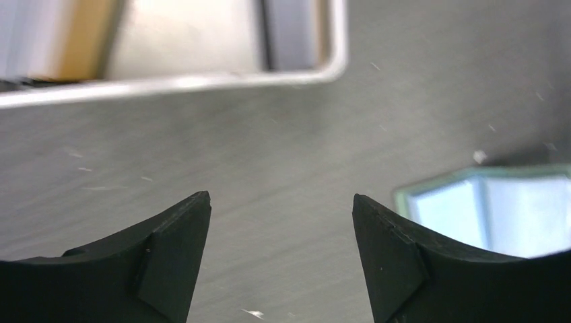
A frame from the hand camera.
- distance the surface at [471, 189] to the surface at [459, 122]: 2.6 inches.
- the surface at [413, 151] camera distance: 10.4 inches.
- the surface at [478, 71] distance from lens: 9.5 inches.
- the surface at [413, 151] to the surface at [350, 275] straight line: 5.7 inches.
